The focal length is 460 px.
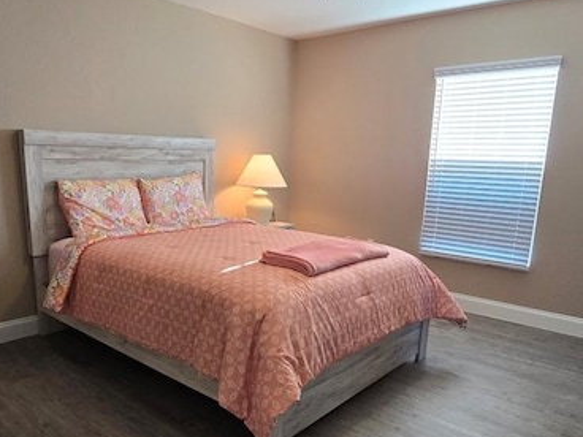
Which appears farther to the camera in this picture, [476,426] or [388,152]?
[388,152]

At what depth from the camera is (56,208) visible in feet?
9.88

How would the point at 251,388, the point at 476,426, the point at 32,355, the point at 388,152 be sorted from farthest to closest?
the point at 388,152 > the point at 32,355 > the point at 476,426 > the point at 251,388

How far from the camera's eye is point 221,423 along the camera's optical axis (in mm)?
2089

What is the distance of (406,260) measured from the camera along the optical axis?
2731 mm

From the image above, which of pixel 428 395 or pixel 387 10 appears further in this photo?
pixel 387 10

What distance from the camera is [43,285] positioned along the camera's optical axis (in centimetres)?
298

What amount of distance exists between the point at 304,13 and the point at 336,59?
2.43 feet

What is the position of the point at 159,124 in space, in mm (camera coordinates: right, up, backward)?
(-1088, 755, -3703)

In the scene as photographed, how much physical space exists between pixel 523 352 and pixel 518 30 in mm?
2346

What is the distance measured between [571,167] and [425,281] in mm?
1598

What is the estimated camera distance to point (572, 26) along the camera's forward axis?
11.4ft

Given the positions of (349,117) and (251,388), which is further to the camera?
(349,117)

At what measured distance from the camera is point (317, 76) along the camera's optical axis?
15.7ft

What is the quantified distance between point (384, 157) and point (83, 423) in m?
3.34

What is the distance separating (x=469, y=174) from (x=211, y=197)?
2210 millimetres

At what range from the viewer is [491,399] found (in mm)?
2481

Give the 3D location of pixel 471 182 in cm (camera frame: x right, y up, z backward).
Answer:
(146, 27, -394)

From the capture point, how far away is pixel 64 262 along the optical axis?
105 inches

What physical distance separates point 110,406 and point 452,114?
340 cm

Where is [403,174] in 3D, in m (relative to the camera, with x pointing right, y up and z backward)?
(0.99, 0.37, -4.26)

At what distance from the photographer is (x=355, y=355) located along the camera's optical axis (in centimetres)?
229

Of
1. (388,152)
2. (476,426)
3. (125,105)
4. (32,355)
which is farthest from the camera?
(388,152)
